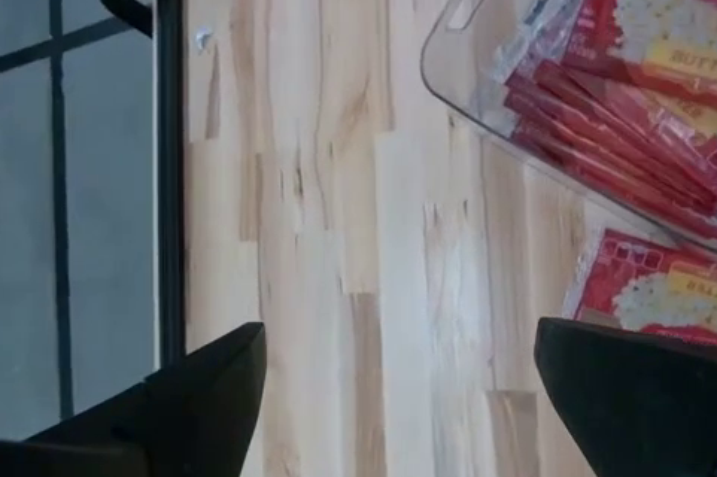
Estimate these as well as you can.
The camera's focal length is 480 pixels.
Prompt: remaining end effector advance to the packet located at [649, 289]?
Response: About 22.5 cm

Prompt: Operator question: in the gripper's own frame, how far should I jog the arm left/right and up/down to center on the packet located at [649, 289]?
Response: 20.5 cm right / 8.4 cm down

